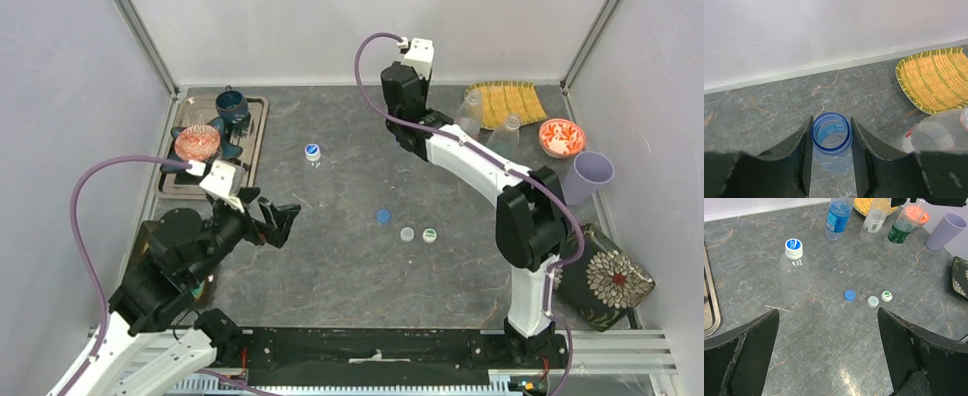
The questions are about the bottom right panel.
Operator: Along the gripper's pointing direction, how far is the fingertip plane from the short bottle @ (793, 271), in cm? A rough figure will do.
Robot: About 16 centimeters.
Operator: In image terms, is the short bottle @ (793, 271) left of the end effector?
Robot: Yes.
